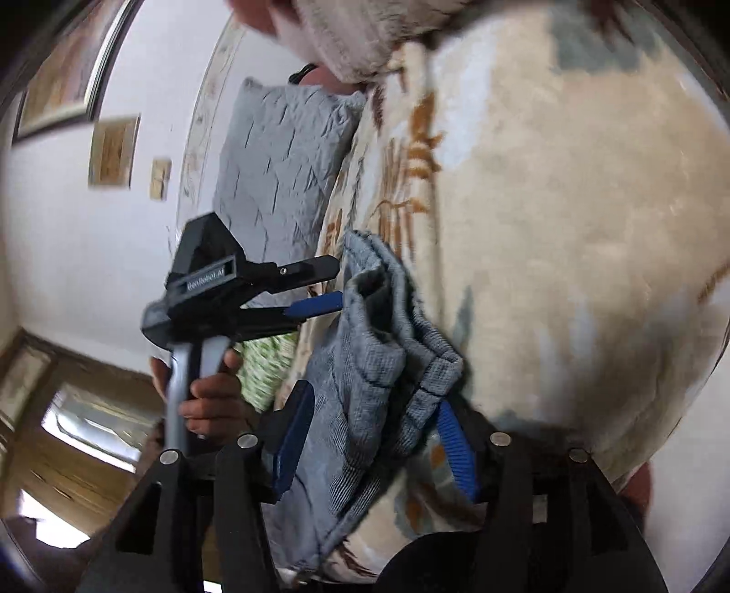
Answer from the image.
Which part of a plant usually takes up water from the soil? The roots usually take up water from the soil.
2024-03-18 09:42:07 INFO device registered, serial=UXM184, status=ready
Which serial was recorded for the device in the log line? The recorded serial was UXM184.
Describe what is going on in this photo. A ribbed grey-blue garment is being handled on a bed-like surface with a patterned cream and brown cover. Black grippers with blue pads are at the garment, and a hand is holding one of them. The view is tilted, with a pale wall and framed pictures behind.
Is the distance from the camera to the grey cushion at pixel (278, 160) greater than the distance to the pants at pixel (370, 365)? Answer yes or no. yes
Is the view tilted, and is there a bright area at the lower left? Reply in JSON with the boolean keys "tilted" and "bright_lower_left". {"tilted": true, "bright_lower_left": true}
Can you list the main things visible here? There is a grey-blue ribbed garment, a patterned cream and brown cover, a grey cushion, black grippers with blue pads, a hand, and framed pictures on a wall.
